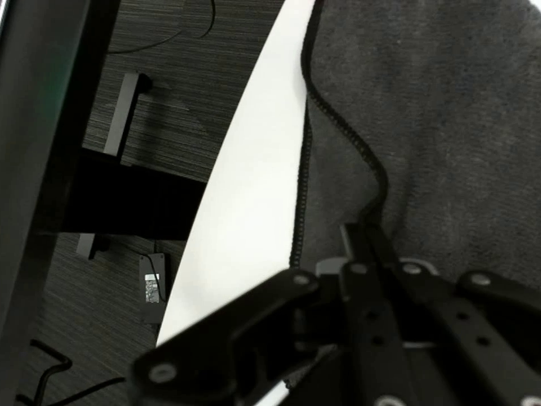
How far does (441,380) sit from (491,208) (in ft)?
0.364

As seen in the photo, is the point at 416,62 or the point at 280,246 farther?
the point at 280,246

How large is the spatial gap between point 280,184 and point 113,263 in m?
1.226

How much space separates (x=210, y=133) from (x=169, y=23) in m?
0.417

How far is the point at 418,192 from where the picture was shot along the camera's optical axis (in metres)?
0.188

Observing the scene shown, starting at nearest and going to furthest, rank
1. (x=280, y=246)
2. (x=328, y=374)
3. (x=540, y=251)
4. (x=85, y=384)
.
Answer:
(x=328, y=374) → (x=540, y=251) → (x=280, y=246) → (x=85, y=384)

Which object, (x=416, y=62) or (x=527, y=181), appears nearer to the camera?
(x=527, y=181)

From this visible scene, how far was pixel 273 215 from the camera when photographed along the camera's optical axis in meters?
0.236

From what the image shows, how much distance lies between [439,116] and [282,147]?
0.087 meters

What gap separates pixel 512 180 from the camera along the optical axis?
17.0 cm

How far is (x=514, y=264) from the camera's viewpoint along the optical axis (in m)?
0.165

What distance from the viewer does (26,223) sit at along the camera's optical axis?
18.3 cm

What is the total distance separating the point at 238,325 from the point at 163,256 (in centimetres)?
112.9

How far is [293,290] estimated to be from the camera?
0.114 m

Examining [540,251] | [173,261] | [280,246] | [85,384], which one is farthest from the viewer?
[85,384]

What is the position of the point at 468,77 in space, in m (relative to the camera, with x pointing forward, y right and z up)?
(0.183, 0.089, 0.056)

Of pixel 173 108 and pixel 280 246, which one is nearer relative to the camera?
pixel 280 246

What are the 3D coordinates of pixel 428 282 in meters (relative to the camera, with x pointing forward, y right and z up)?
(0.118, 0.046, -0.023)

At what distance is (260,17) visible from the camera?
1.200 m

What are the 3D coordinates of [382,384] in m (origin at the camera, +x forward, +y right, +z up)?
(0.072, 0.020, -0.032)

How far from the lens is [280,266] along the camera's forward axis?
232mm

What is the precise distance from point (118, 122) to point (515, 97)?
4.291ft

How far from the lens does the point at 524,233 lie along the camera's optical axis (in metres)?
0.165
